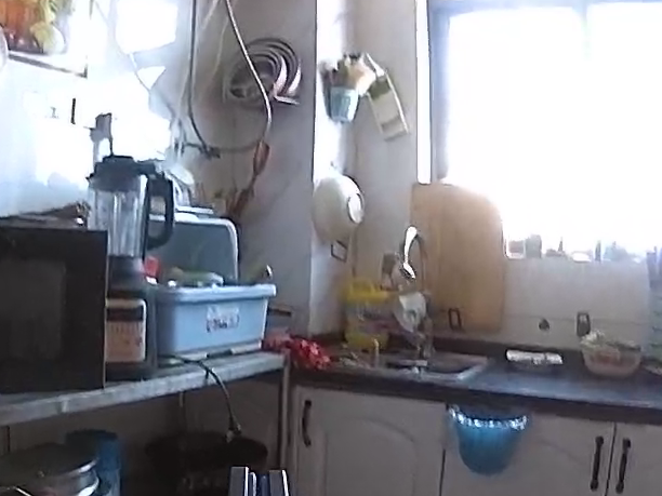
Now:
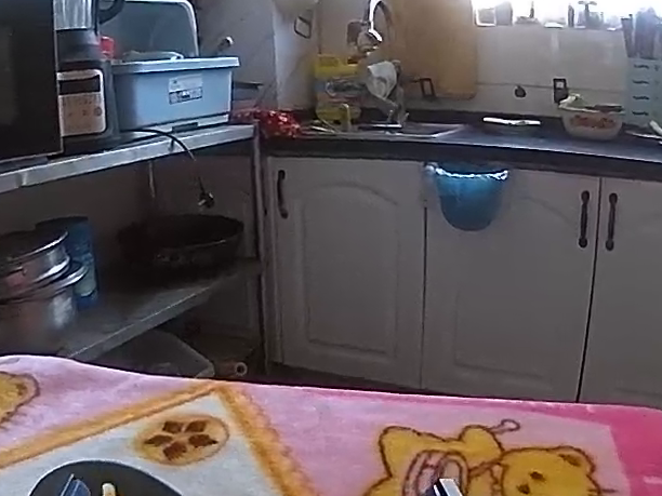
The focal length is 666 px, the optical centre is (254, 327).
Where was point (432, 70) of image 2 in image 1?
[460, 302]
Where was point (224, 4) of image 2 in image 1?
[265, 222]
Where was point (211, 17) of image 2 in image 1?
[252, 234]
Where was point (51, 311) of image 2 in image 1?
out of view
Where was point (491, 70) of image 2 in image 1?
[518, 302]
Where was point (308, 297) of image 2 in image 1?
out of view
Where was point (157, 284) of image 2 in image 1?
out of view
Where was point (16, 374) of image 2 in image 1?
out of view
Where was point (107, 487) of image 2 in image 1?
out of view
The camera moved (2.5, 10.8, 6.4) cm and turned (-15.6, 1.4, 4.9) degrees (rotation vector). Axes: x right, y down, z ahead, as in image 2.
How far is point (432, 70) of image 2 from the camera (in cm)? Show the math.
Same point in image 1: (460, 302)
Lens distortion: too large to triangulate
Depth by eye ~ 187.4 cm
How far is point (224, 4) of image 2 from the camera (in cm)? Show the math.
Same point in image 1: (265, 222)
Lens distortion: too large to triangulate
Depth by eye ~ 184.0 cm
